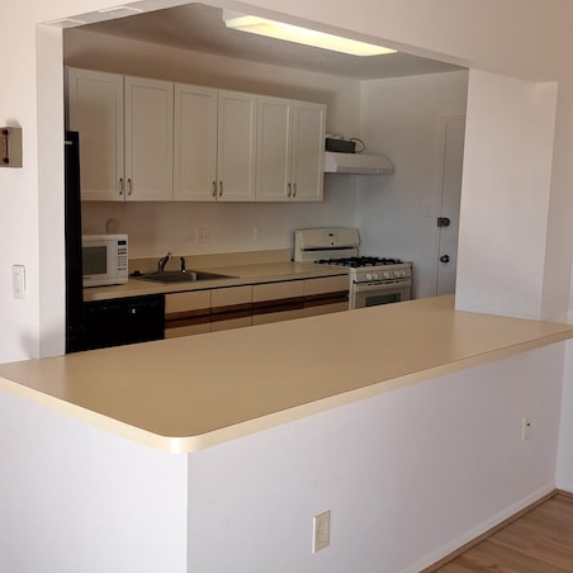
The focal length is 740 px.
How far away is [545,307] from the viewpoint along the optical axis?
3420mm

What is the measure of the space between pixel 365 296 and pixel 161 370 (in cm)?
331

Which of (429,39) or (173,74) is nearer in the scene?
(429,39)

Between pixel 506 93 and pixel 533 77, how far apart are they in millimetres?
218

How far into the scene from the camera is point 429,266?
5.85m

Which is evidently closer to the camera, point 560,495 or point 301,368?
point 301,368

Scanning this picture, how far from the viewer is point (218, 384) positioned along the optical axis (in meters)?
2.16

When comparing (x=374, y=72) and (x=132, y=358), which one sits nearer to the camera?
(x=132, y=358)

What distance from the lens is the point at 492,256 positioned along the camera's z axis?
11.5 ft

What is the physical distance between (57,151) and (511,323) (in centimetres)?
204

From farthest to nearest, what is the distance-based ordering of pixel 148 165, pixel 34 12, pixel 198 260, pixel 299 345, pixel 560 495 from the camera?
pixel 198 260, pixel 148 165, pixel 560 495, pixel 299 345, pixel 34 12

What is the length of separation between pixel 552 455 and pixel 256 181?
8.53ft

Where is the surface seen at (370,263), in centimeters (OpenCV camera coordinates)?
(65, -18, 575)

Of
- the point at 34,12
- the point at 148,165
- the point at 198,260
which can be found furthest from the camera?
the point at 198,260

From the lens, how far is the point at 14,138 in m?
2.38

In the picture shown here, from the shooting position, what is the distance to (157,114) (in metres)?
4.33

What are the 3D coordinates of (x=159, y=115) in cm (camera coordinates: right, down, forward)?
(-75, -100, 433)

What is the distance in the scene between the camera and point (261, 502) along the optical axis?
210 cm

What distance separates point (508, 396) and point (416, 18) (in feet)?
5.34

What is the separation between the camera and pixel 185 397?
2.02m

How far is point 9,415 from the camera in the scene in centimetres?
246

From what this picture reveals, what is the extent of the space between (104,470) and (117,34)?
312 cm

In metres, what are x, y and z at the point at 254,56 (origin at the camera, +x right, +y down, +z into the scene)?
(-0.22, -1.58, 5.09)
